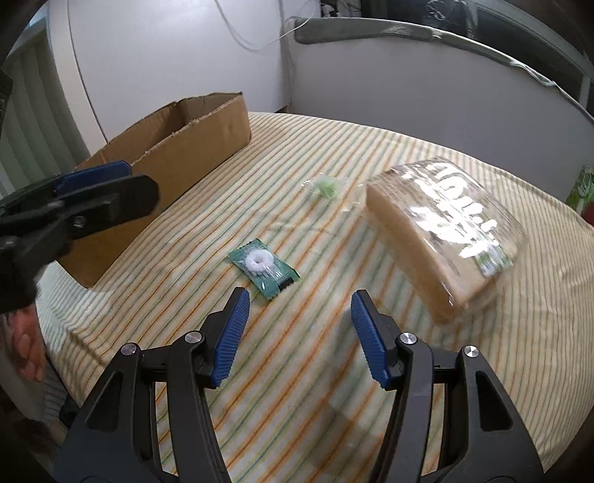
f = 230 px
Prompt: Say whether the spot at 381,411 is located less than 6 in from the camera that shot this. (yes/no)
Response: yes

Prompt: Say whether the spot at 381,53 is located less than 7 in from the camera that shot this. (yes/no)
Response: no

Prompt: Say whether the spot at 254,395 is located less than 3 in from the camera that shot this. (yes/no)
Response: no

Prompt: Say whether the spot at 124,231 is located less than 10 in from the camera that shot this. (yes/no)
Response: yes

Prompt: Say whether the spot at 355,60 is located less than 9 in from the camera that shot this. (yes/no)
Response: no

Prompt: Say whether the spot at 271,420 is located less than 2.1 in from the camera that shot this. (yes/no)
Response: no

